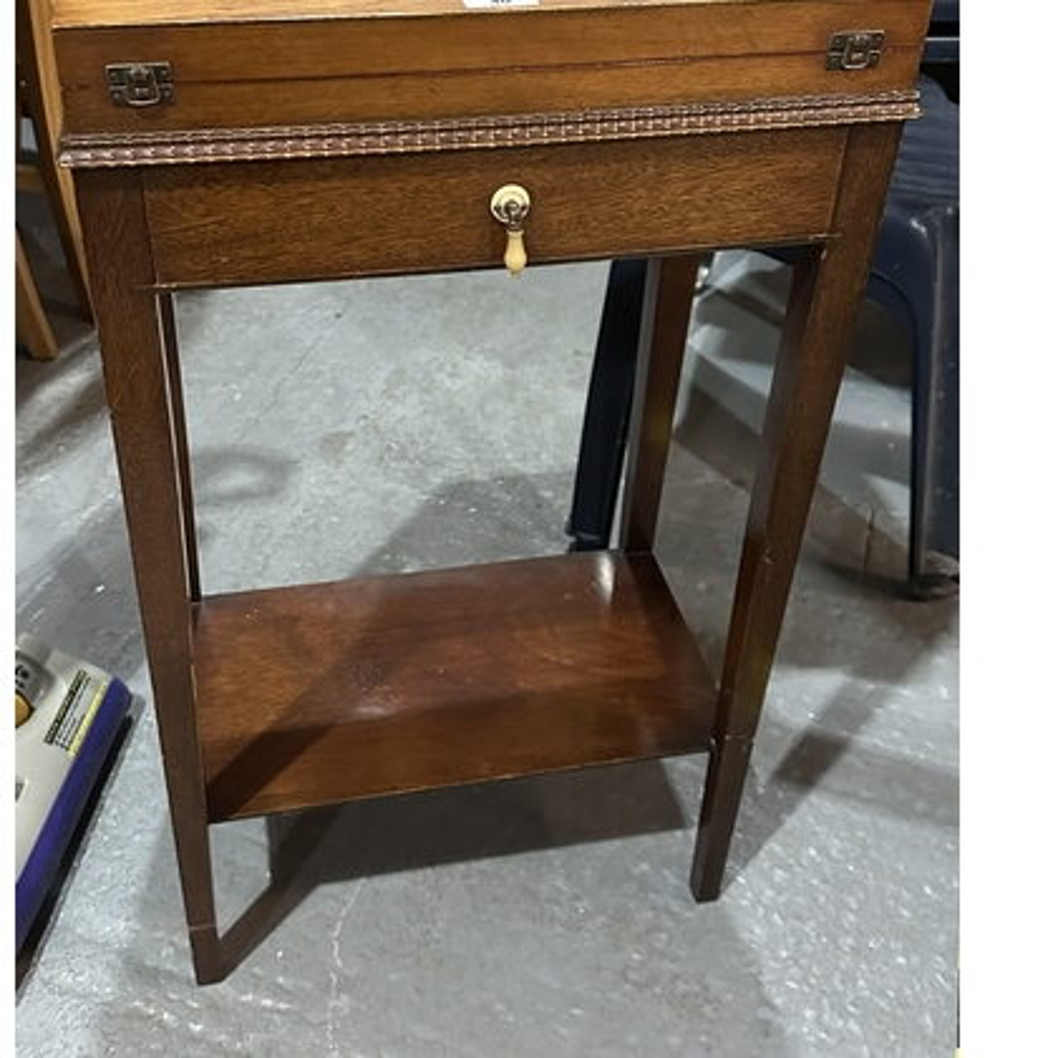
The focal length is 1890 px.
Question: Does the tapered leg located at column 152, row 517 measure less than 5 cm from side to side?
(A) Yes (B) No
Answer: (A) Yes

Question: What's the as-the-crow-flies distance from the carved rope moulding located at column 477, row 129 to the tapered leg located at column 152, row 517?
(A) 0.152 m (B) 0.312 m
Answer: (B) 0.312 m

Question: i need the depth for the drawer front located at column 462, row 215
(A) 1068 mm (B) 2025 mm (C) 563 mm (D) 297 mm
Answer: (A) 1068 mm

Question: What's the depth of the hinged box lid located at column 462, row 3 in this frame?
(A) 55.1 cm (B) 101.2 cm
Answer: (B) 101.2 cm

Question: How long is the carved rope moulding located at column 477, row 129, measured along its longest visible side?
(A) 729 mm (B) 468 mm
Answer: (B) 468 mm

